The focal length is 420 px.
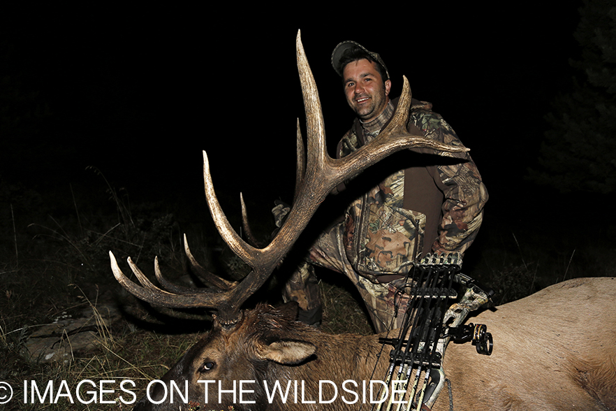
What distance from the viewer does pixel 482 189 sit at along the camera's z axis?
9.74 ft

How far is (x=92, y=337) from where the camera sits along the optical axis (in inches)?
146

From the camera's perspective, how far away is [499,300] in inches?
181

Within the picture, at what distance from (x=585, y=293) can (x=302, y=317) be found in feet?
7.38

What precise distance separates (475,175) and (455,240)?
504 mm

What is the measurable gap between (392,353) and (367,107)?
6.64 ft

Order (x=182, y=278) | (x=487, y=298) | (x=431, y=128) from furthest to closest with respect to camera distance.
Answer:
(x=182, y=278)
(x=431, y=128)
(x=487, y=298)

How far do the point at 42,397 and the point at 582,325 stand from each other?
11.7 ft

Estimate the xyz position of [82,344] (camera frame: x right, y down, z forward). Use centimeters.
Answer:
(-187, 116, 364)

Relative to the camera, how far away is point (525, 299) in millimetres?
2789

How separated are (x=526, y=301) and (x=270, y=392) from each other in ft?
5.72

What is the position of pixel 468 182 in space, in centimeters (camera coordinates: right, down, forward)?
(116, -17, 297)

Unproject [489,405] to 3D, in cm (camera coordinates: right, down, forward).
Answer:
(91, 100, 208)

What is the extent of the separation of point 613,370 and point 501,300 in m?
2.39

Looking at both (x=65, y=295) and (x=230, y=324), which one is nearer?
(x=230, y=324)

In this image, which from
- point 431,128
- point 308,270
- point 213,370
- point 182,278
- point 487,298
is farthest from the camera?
point 182,278

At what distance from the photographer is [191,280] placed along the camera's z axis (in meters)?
4.78

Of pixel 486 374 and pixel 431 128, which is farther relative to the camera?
pixel 431 128

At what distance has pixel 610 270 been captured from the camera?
533 cm

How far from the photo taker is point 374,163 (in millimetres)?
2354

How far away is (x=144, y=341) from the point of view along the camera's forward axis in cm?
367

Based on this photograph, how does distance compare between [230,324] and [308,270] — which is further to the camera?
[308,270]

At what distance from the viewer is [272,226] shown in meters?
8.29
